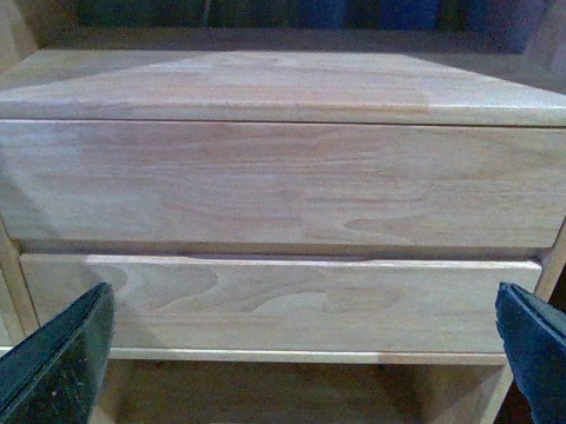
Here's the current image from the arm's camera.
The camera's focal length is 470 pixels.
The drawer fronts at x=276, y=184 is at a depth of 428 millimetres.
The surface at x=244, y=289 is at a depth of 501 millimetres.
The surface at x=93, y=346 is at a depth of 89 millimetres.
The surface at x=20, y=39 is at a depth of 473 millimetres.
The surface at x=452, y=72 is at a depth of 471 millimetres.
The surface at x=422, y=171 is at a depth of 425 millimetres.
